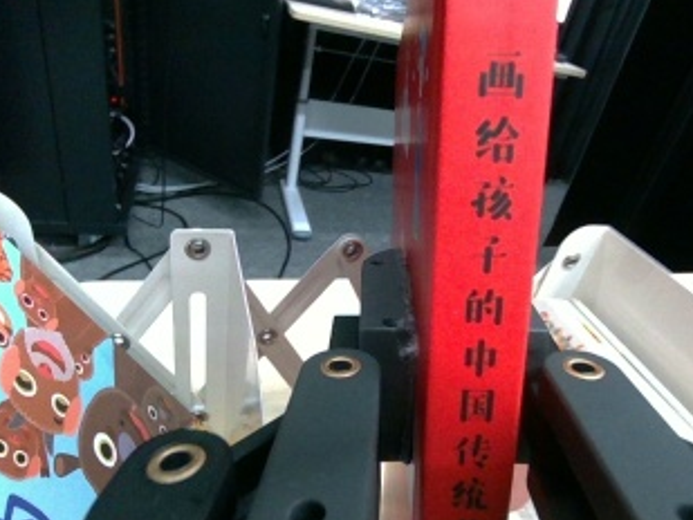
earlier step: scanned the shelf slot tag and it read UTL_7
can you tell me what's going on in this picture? a black gripper is around a red book with chinese writing on its spine, with a white folding rack and a cartoon-covered item nearby.
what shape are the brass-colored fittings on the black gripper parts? round, like rings
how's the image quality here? it's a bit soft and grainy, but the big characters on the spine are still readable.
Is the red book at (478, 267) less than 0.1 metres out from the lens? yes
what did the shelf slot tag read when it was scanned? UTL_7
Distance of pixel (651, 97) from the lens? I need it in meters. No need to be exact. 1.4 metres
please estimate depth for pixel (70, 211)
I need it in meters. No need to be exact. 1.5 metres
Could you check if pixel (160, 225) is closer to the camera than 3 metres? yes
